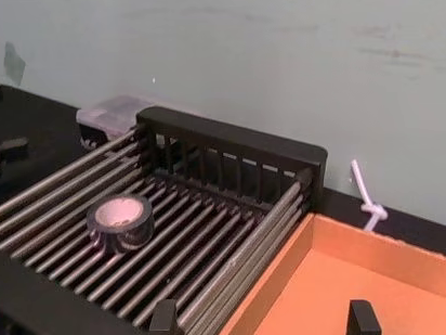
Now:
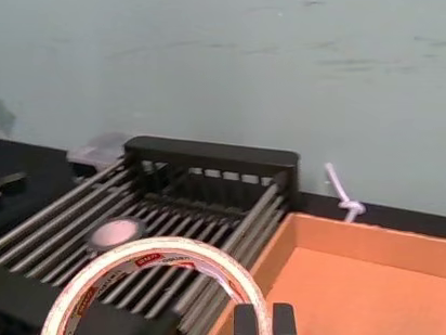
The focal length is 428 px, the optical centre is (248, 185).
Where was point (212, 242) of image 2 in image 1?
[222, 233]
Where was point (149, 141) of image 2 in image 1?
[165, 114]
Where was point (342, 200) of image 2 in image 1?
[365, 201]
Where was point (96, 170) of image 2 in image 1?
[106, 137]
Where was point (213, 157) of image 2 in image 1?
[234, 142]
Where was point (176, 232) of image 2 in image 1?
[184, 217]
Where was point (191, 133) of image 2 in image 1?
[209, 108]
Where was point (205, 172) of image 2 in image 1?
[221, 155]
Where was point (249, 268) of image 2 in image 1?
[262, 269]
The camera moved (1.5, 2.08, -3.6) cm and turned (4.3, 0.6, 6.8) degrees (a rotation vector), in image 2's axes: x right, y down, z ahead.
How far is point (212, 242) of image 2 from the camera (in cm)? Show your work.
Same point in image 1: (222, 233)
Lens distortion: small
Corrected for the turn = (222, 233) rotated by (-4.3, -0.6, -6.8) degrees = (225, 269)
Disparity in y = 269 - 242 = 27 px
Pixels from centre = 269 - 185 = 84 px
Depth = (focal length × move down - pixels from centre × move ahead) / disparity = (428 × 2.08 - 84 × (-3.6)) / 27 = (890.24 - (-302.4)) / 27 = 1192.64 / 27 = 44.2 cm
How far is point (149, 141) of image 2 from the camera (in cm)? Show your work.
Same point in image 1: (165, 114)
Lens distortion: small
Corrected for the turn = (165, 114) rotated by (-4.3, -0.6, -6.8) degrees = (155, 157)
Disparity in y = 157 - 141 = 16 px
Pixels from centre = 157 - 185 = -28 px
Depth = (focal length × move down - pixels from centre × move ahead) / disparity = (428 × 2.08 - (-28) × (-3.6)) / 16 = (890.24 - 100.8) / 16 = 789.44 / 16 = 49.3 cm
